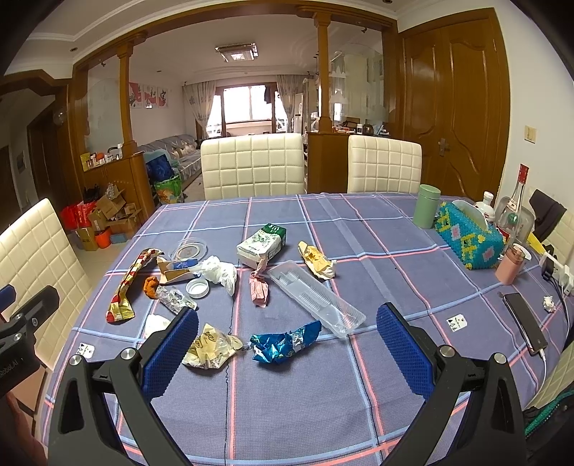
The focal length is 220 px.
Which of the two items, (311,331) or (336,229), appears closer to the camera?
(311,331)

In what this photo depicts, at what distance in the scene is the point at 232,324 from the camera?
0.295 m

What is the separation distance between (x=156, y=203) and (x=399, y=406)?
2888 mm

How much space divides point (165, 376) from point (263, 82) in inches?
247.29

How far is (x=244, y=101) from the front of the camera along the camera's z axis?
492.2 centimetres

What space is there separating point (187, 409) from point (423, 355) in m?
0.250

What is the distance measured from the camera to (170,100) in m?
3.785

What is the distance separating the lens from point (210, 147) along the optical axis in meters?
0.736

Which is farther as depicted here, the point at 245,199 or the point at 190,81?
the point at 190,81

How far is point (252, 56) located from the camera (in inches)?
120.12

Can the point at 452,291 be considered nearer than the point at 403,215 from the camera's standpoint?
Yes

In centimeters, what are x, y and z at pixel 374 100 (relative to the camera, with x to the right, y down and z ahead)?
(101.0, -164.5, 199.8)

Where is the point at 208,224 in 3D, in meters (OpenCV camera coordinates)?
(-0.207, -0.050, 0.557)

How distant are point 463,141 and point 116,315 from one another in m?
1.862

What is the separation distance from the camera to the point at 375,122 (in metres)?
2.035

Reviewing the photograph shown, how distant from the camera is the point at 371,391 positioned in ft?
0.661

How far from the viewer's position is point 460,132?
1031 mm

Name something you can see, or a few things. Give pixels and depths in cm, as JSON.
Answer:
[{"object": "checked tablecloth", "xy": [287, 394], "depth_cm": 20.8}]
